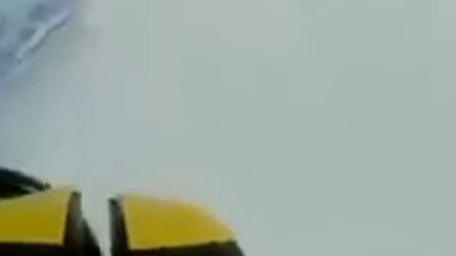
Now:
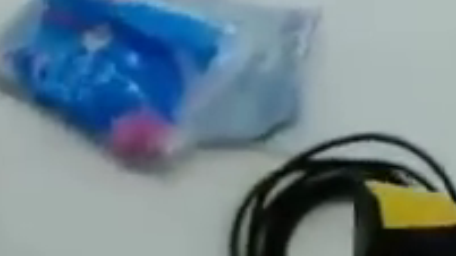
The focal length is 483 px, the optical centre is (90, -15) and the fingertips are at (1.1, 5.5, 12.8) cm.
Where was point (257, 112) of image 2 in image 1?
out of view
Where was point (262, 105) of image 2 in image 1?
out of view
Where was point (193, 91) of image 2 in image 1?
out of view
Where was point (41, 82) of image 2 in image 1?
out of view
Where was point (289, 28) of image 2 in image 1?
[39, 12]
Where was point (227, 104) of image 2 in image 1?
out of view
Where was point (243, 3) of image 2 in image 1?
out of view
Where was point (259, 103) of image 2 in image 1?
out of view
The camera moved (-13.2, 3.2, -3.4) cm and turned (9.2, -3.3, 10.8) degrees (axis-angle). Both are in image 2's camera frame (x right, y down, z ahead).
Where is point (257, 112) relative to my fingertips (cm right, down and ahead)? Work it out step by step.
In image 1: out of view, so can't triangulate
Depth by eye ~ 25.0 cm
Right of the camera ~ 9.3 cm
Down from the camera ~ 7.1 cm
Offset = (right, down, depth) - fingertips = (9.3, 7.1, 25.0) - (1.1, 5.5, 12.8) = (8.2, 1.6, 12.2) cm
Between the fingers? no
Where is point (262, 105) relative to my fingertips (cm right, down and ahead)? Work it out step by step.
In image 1: out of view, so can't triangulate
Depth by eye ~ 25.3 cm
Right of the camera ~ 9.6 cm
Down from the camera ~ 6.8 cm
Offset = (right, down, depth) - fingertips = (9.6, 6.8, 25.3) - (1.1, 5.5, 12.8) = (8.5, 1.3, 12.5) cm
Between the fingers? no
